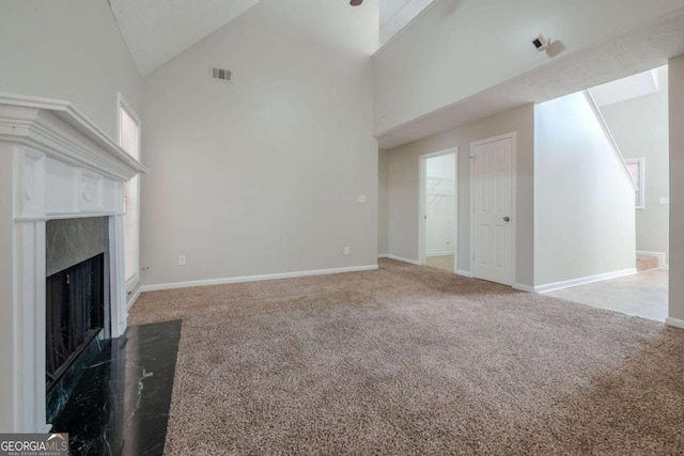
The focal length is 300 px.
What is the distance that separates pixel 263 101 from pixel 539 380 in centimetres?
426

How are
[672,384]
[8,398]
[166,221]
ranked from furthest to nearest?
[166,221], [672,384], [8,398]

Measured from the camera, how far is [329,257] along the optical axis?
15.4ft

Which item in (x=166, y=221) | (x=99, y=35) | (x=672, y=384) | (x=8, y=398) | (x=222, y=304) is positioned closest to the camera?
(x=8, y=398)

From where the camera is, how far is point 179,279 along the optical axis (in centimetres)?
378

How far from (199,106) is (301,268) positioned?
2.60 metres

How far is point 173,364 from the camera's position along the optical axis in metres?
1.87

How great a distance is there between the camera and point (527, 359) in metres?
1.95

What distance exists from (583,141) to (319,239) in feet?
12.7

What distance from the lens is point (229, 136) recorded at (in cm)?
396

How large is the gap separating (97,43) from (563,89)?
419cm

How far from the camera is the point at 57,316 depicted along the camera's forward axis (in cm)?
154

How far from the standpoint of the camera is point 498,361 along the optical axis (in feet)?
6.29

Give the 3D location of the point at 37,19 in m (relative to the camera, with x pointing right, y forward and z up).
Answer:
(-1.43, 1.38, 0.98)

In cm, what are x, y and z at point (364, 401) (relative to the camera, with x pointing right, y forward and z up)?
(12, 152, -89)

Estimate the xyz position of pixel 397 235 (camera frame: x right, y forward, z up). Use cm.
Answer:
(114, 609, -15)

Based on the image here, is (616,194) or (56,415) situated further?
(616,194)

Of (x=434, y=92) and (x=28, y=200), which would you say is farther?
(x=434, y=92)

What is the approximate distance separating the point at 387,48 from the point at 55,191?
4.68 metres

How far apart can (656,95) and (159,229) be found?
878cm

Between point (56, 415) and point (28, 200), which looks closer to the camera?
point (28, 200)

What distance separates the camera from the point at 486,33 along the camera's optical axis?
3.06 metres

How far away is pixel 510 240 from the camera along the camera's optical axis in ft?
12.5
